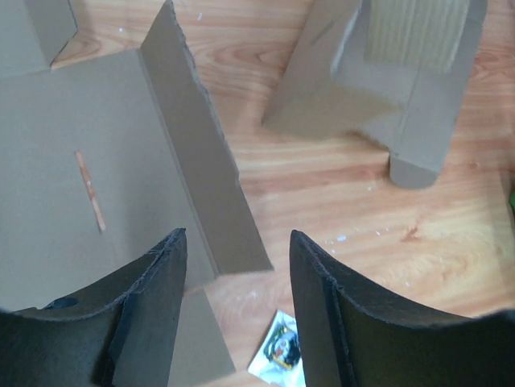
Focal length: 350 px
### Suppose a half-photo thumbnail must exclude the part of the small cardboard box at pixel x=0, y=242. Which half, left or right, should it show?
Right

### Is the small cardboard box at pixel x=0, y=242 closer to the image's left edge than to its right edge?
Yes

